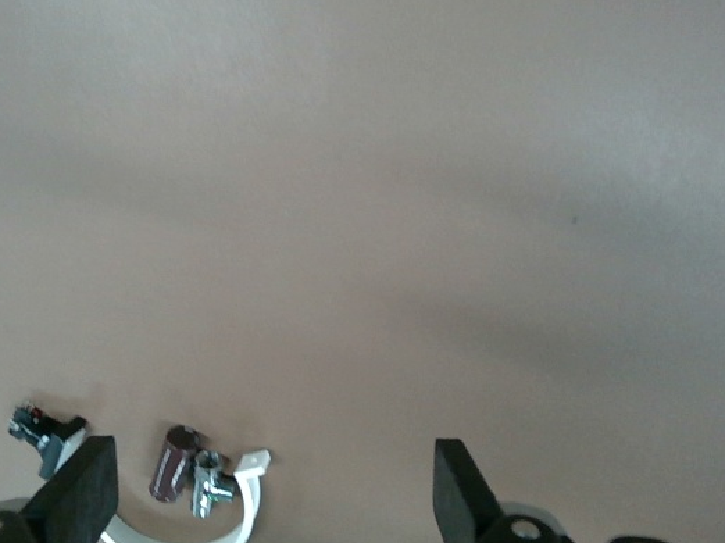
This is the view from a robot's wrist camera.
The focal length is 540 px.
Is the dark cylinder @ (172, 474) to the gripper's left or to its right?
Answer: Left.
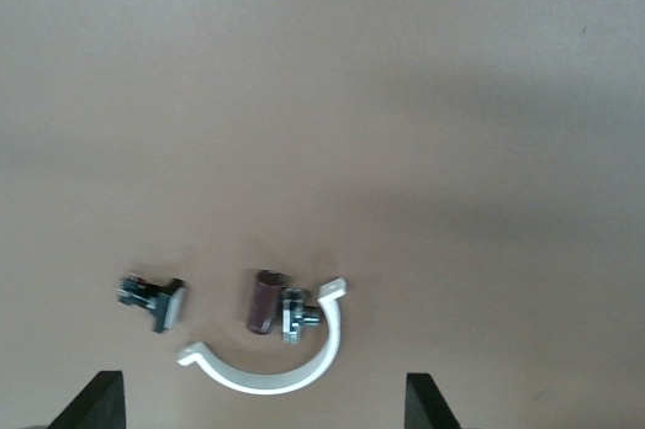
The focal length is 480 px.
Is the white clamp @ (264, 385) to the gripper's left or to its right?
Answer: Left.
